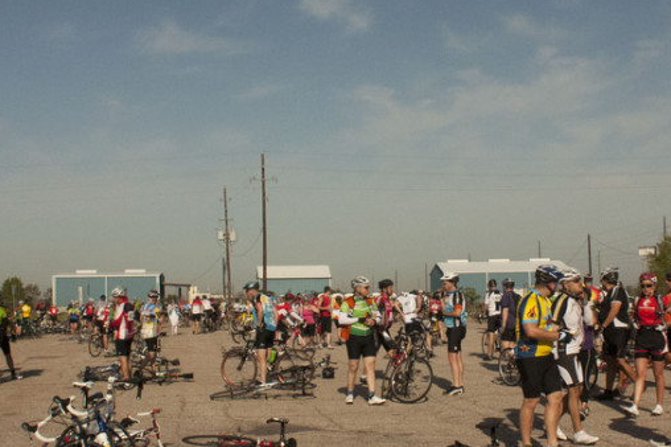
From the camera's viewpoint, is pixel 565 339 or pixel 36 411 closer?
pixel 565 339

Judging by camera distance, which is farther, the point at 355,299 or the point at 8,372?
the point at 8,372

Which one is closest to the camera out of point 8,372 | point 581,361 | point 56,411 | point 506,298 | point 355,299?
point 56,411

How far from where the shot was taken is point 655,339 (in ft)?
33.3

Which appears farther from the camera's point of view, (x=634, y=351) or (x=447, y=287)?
(x=447, y=287)

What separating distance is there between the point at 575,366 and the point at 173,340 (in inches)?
1047

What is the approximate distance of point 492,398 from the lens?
41.6 ft

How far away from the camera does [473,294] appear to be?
44.7m

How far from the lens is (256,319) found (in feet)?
46.4

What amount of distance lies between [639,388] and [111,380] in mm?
6910

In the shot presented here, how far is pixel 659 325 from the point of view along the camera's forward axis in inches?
401

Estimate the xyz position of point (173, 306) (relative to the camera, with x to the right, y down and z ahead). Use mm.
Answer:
(-7460, 3907, 38258)

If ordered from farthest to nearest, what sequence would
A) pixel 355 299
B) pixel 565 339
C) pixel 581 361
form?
1. pixel 355 299
2. pixel 581 361
3. pixel 565 339

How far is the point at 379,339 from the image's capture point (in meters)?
14.4

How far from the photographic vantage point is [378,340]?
46.8 ft

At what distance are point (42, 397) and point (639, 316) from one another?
10.2 m

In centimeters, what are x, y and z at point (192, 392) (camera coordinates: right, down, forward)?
(-251, 301, 1449)

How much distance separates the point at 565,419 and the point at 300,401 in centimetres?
472

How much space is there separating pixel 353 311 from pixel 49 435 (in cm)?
457

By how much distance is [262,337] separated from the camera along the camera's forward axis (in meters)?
14.1

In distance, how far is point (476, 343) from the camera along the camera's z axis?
86.0 feet

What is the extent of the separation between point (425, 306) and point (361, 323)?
523 inches

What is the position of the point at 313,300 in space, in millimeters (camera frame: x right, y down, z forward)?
(-703, 2738, 28211)
